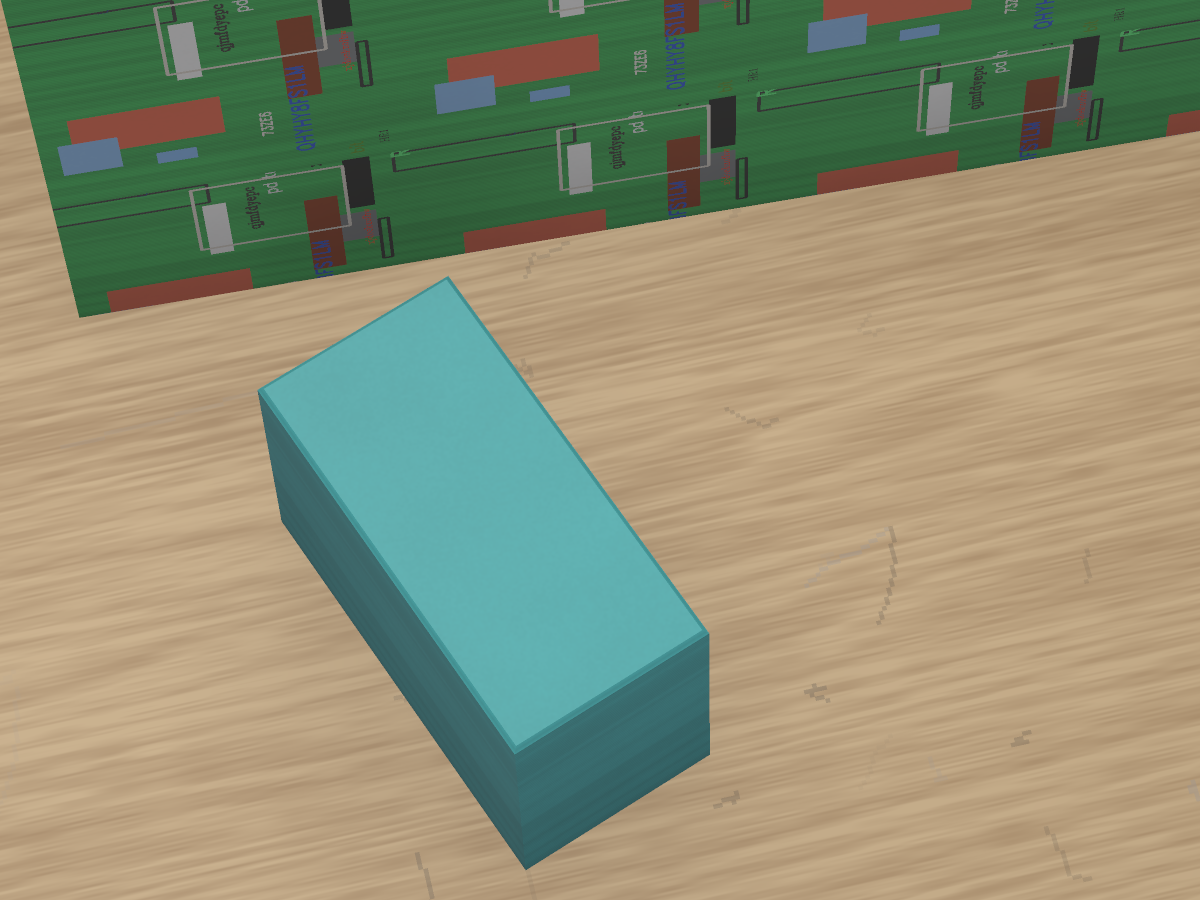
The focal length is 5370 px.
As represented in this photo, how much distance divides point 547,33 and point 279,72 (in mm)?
43

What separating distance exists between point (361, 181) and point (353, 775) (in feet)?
0.323

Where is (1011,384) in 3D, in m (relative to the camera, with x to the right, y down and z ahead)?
(0.070, -0.011, 0.911)

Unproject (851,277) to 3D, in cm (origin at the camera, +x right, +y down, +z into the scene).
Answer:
(4.3, -3.0, 92.0)

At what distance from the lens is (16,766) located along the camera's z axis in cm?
88.5

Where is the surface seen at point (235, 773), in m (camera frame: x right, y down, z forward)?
(-0.060, 0.053, 0.884)

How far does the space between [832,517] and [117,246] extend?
0.420ft

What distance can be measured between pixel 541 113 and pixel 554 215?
0.122 feet

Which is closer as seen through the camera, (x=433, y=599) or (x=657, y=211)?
(x=433, y=599)

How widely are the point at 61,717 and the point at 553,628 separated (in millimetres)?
99

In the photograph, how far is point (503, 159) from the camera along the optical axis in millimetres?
893

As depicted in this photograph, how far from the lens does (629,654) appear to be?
32.82 inches

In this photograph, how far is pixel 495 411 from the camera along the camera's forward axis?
2.793ft

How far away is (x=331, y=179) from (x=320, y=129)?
1.8 cm

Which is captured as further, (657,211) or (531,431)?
(657,211)

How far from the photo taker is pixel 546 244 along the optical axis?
0.923 metres

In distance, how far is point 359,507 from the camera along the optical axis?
84.5 cm

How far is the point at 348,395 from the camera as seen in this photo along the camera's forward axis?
0.853 m

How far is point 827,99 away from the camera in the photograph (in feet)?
2.934

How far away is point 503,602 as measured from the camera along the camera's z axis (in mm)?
838

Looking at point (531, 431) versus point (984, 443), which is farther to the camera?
point (984, 443)
